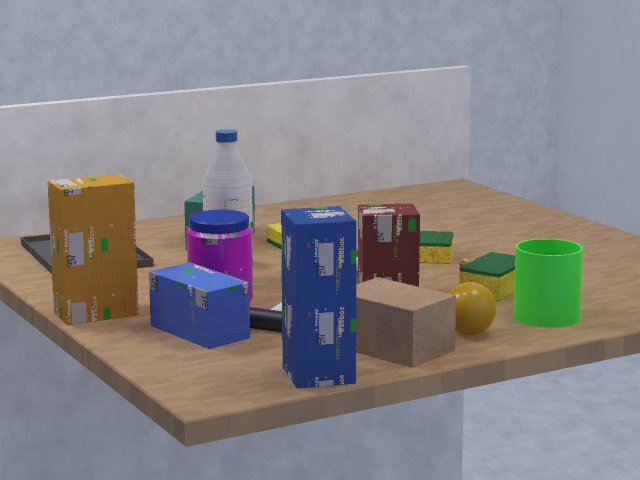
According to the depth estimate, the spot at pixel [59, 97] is 5.47 metres from the camera.
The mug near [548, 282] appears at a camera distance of 1.98 metres.
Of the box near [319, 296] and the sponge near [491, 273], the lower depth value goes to the box.
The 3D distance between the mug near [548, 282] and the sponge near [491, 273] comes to 0.14 metres.
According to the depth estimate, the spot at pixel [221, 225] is 2.04 metres from the camera.
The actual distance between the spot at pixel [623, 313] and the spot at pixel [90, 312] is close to 0.70 metres.
